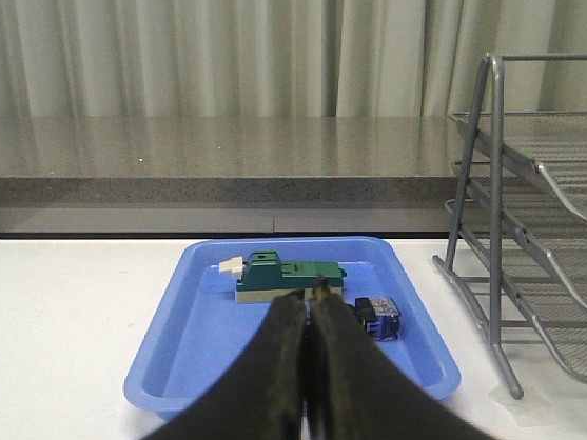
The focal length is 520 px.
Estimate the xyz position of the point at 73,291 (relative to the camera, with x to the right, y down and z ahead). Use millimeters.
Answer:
(-257, 83, 615)

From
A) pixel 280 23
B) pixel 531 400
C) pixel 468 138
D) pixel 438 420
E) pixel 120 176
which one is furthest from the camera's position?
pixel 280 23

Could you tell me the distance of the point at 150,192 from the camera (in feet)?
2.43

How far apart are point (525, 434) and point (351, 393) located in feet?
1.22

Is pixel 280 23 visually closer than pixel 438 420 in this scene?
No

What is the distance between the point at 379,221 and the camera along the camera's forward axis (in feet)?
2.48

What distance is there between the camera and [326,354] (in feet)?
0.30

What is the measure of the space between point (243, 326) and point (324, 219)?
0.27 metres

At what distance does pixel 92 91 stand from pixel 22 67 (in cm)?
17.3

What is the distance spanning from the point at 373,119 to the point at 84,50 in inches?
27.26

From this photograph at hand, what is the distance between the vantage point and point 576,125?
0.66 meters

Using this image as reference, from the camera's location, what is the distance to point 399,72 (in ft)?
4.01

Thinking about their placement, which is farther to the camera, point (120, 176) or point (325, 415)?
point (120, 176)

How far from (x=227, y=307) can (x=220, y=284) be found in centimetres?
5.5

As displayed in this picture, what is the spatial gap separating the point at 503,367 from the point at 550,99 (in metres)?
1.05

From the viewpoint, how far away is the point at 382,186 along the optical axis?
2.398 feet

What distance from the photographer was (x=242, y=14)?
47.73 inches

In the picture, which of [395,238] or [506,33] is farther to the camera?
[506,33]

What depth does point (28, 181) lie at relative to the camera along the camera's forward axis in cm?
74.0

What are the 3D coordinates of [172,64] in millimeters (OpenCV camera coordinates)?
(-294, -378, 1262)

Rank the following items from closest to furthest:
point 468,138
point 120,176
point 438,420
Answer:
point 438,420 → point 468,138 → point 120,176

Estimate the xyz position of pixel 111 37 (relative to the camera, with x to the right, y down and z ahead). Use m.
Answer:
(-0.434, -0.436, 1.243)

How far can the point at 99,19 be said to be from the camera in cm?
121.4
